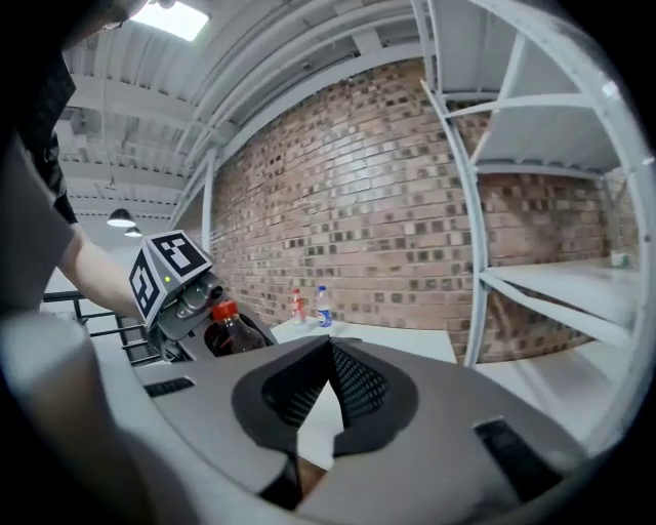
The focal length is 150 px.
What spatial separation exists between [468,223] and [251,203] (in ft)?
4.739

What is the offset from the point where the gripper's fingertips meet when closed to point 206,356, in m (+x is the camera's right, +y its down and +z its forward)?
(-0.107, 0.040, 0.003)

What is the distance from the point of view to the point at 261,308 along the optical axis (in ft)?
3.865

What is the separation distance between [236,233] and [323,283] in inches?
41.44

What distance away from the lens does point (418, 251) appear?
0.602 metres

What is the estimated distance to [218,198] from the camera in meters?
1.584

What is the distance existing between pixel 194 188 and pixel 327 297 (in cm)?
333.2

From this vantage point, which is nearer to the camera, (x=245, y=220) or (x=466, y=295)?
(x=466, y=295)

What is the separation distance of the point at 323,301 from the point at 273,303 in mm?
638

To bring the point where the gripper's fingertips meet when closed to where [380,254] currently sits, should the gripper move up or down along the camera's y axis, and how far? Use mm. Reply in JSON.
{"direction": "up", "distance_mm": 67}

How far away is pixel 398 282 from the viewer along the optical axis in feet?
2.135

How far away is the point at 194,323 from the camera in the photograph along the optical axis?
12.3cm

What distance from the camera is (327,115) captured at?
796 millimetres

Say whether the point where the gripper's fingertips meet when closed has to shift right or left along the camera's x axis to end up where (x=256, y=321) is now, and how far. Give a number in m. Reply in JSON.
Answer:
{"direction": "left", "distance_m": 0.095}

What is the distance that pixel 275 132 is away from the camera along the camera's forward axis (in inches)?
41.26

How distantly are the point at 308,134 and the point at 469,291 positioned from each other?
126.4 cm

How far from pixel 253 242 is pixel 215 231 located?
2.974 feet

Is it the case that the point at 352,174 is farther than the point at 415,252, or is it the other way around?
the point at 352,174

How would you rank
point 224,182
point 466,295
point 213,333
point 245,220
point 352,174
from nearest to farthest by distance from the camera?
point 213,333 < point 466,295 < point 352,174 < point 245,220 < point 224,182

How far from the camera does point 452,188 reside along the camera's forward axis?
51.2 cm

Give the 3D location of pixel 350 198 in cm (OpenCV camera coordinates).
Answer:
(11.7, -30.3, 75.4)

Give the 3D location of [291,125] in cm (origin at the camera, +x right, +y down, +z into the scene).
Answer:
(-27.1, -101.0, 95.2)

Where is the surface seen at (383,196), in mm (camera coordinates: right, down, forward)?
(264, -286, 668)

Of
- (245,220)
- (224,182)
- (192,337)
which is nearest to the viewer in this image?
(192,337)

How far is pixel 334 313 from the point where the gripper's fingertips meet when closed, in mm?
762

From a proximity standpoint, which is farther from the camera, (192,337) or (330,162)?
(330,162)

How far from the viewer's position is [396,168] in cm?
62.9
